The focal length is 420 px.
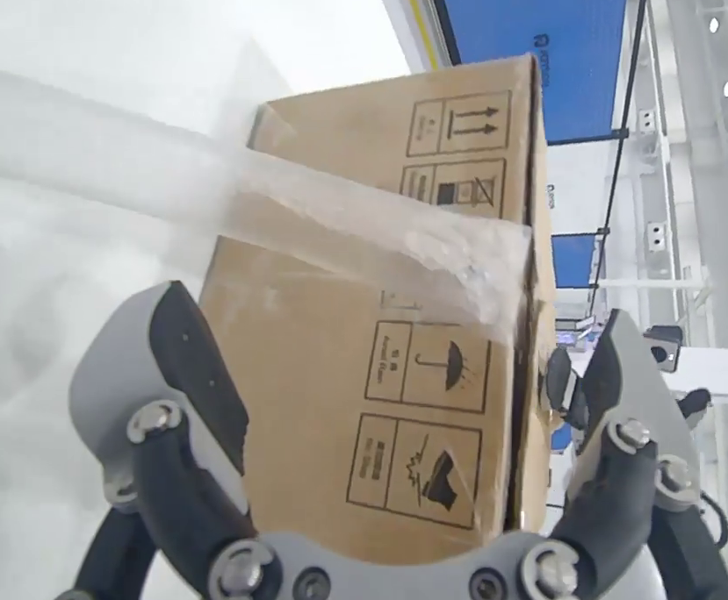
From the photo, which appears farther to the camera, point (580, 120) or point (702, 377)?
point (702, 377)

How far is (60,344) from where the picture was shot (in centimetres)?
16.9

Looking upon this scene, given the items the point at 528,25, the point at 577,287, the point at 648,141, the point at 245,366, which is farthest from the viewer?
the point at 648,141

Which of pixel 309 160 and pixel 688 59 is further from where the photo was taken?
pixel 688 59

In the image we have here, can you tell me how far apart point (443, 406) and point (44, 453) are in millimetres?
153

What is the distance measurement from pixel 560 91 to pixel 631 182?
4862 mm

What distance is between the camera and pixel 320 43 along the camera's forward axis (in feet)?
1.043

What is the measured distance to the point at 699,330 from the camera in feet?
20.207

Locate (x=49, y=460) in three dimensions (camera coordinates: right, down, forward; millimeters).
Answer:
(-121, 62, 167)

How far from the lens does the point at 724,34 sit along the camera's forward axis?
5944 mm

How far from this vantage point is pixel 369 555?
0.150m

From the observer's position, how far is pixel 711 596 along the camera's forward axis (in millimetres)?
58

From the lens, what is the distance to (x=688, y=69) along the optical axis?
6096mm

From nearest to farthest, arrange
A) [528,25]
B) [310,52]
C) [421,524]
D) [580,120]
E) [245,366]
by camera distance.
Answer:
1. [421,524]
2. [245,366]
3. [310,52]
4. [528,25]
5. [580,120]

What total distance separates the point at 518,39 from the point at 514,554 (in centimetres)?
280.7

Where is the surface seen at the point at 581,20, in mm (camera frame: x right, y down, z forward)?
(1145, -1489, 2060)

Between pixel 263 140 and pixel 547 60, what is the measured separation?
8.889 feet

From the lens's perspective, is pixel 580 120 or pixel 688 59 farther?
pixel 688 59

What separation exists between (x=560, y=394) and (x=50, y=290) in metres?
0.363

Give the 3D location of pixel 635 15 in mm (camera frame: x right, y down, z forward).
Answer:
(1436, -1527, 2024)

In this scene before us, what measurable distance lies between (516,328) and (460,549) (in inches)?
3.09

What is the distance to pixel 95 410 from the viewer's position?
0.081 meters

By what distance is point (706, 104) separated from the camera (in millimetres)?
6011
